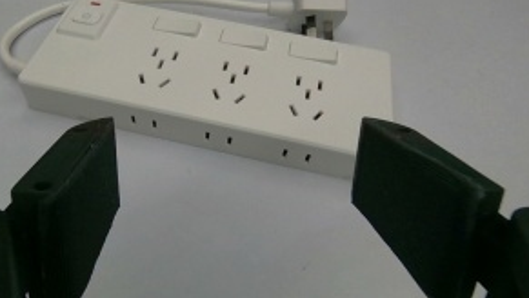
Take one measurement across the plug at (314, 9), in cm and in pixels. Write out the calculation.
Physical size ≈ 3.5 cm
Endpoints: (293, 6), (343, 15)
Size in the image = sqrt((343 - 293)^2 + (15 - 6)^2) = 51 px
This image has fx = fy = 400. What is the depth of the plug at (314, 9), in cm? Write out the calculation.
Depth = focal length * physical size / size in the image = 400 * 3.5 / 51 = 27.5 cm
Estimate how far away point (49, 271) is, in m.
0.073
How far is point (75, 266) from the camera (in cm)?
7.7
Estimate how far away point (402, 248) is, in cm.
8.9
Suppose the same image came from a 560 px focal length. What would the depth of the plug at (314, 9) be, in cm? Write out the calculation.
Depth = focal length * physical size / size in the image = 560 * 3.5 / 51 = 38.4 cm
